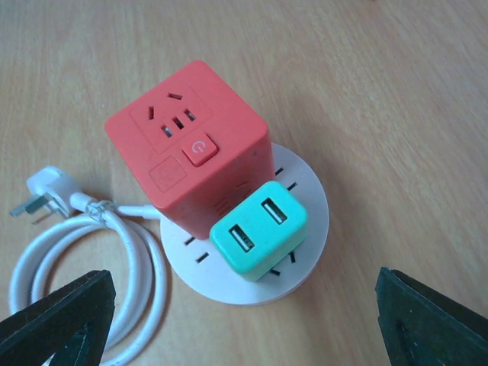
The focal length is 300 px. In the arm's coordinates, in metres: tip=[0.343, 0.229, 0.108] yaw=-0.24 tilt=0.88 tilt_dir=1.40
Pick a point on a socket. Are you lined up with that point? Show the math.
Socket: pixel (195, 259)
Spot straight below the gripper: (256, 298)
Offset right in the picture ≈ -0.034 m
Offset up in the picture ≈ 0.022 m
Picture right, in the arm's axes = (cos(yaw), sin(yaw)) = (cos(-0.24), sin(-0.24)) = (0.971, -0.238)
Picture up, in the arm's axes = (-sin(yaw), cos(yaw)) = (0.238, 0.971)
Move = offset right × picture right + offset up × picture up = -0.034 × (0.971, -0.238) + 0.022 × (0.238, 0.971) = (-0.028, 0.029) m
Target = tip + move = (0.343, 0.229) + (-0.028, 0.029) = (0.315, 0.258) m
Distance to move = √((-0.028)² + 0.029²) = 0.040 m
Lined up (within 0.02 m)? 0.040 ≥ 0.02, so no
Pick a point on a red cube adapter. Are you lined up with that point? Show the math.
Red cube adapter: pixel (194, 144)
Spot straight below the gripper: (256, 298)
Offset right in the picture ≈ -0.022 m
Offset up in the picture ≈ 0.059 m
Picture right, in the arm's axes = (cos(yaw), sin(yaw)) = (cos(-0.24), sin(-0.24)) = (0.971, -0.238)
Picture up, in the arm's axes = (-sin(yaw), cos(yaw)) = (0.238, 0.971)
Move = offset right × picture right + offset up × picture up = -0.022 × (0.971, -0.238) + 0.059 × (0.238, 0.971) = (-0.007, 0.063) m
Target = tip + move = (0.343, 0.229) + (-0.007, 0.063) = (0.336, 0.292) m
Distance to move = √((-0.007)² + 0.063²) = 0.063 m
Lined up (within 0.02 m)? 0.063 ≥ 0.02, so no
